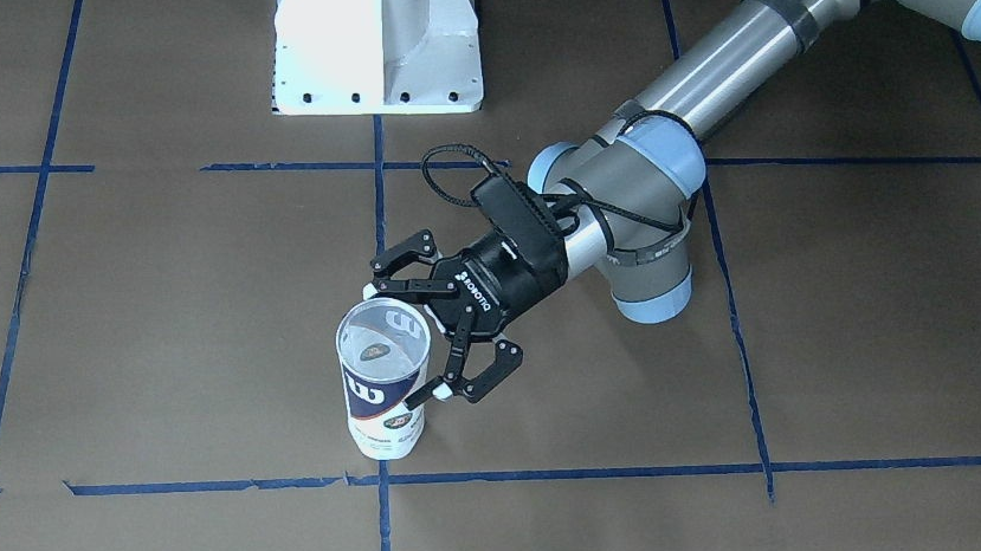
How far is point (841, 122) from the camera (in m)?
1.062
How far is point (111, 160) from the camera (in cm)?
97.8
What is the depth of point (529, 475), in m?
0.843
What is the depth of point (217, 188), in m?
0.971
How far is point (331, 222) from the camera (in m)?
0.961
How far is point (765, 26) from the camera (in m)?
0.786
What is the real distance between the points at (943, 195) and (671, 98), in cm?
45.3
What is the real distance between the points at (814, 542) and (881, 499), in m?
0.089
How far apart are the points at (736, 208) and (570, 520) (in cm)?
45.2
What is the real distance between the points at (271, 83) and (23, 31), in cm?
34.1
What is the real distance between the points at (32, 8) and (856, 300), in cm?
110.2
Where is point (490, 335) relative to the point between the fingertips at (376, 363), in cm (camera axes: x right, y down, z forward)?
9.5, -2.3, -1.1
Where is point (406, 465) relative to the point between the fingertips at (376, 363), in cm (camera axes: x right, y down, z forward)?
1.9, 10.1, 15.2
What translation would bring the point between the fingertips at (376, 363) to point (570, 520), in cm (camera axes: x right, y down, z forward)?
18.6, 15.6, 14.1
